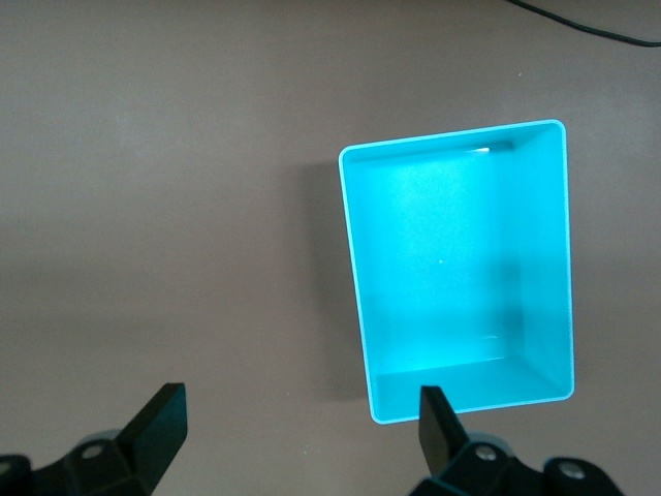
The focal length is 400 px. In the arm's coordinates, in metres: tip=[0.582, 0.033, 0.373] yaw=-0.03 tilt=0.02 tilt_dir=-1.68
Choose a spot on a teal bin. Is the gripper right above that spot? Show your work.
Teal bin: pixel (458, 216)
Spot straight below the gripper: (322, 258)
Offset right in the picture ≈ 0.177 m
Offset up in the picture ≈ 0.054 m
Picture right, in the arm's axes = (cos(yaw), sin(yaw)) = (cos(-0.03), sin(-0.03)) = (1.000, -0.030)
Picture up, in the arm's axes = (-sin(yaw), cos(yaw)) = (0.030, 1.000)
Move = offset right × picture right + offset up × picture up = 0.177 × (1.000, -0.030) + 0.054 × (0.030, 1.000) = (0.179, 0.049) m
New position = tip + move = (0.582, 0.033) + (0.179, 0.049) = (0.761, 0.082) m
Length of the move = √(0.179² + 0.049²) = 0.186 m
Lined up (within 0.02 m)? 0.186 ≥ 0.02, so no
